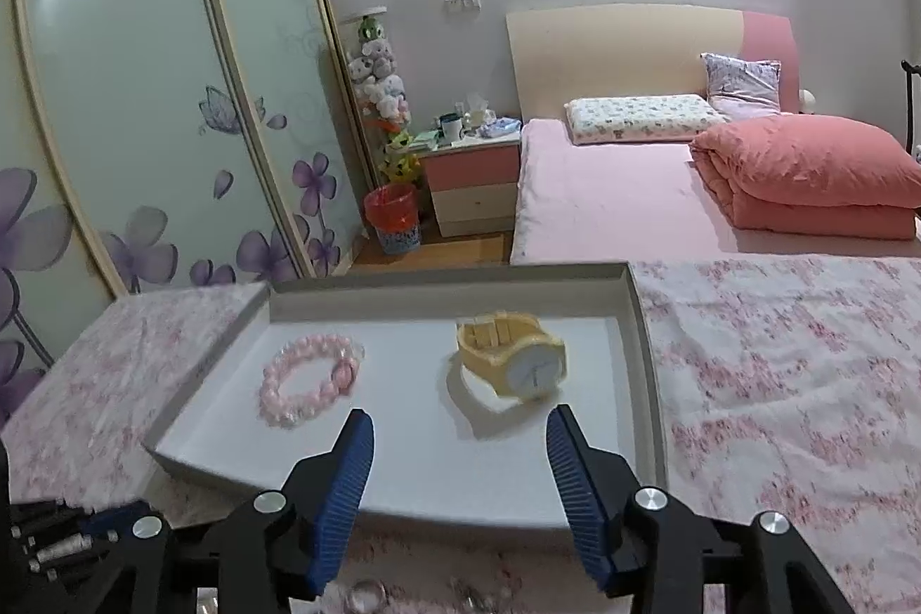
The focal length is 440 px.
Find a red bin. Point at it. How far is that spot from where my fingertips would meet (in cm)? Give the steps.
Where the fingertips would meet: pixel (464, 428), depth ≈ 12.9 cm
Red bin: pixel (395, 218), depth ≈ 197.6 cm
Forward = object depth - fingertip depth = 197.6 - 12.9 = 184.7 cm
Right of the fingertips ≈ -30.7 cm
Down from the fingertips ≈ -45.6 cm
Straight-line distance = √(forward² + right² + down²) = √(184.7² + (-30.7)² + (-45.6)²) = 192.7 cm
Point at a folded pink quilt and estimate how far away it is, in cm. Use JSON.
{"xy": [812, 183], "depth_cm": 76.2}
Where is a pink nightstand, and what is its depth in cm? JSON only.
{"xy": [471, 179], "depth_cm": 190.7}
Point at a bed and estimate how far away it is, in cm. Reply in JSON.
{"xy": [608, 197], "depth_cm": 119.1}
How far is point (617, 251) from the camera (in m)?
0.96
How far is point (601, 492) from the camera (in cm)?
8.1
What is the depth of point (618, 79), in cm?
174.7
